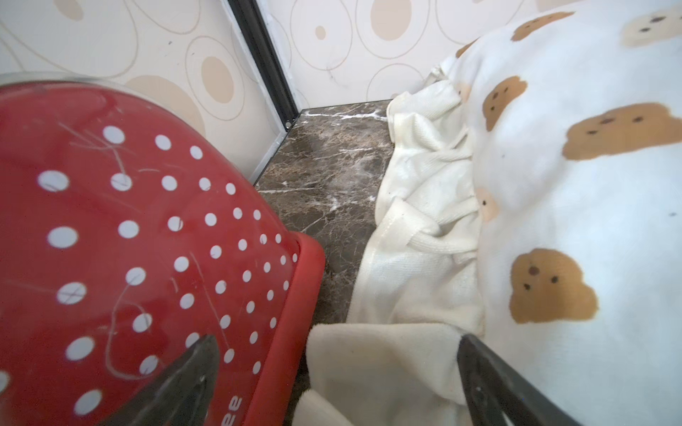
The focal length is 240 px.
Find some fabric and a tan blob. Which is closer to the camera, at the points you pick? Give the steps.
Fabric: at (564, 121), depth: about 12.5 cm
Tan blob: at (389, 20), depth: about 34.5 cm
Compare the depths: 12.5 < 34.5
Closer: fabric
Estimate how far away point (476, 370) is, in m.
0.083
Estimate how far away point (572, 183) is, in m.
0.105
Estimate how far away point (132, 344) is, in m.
0.089
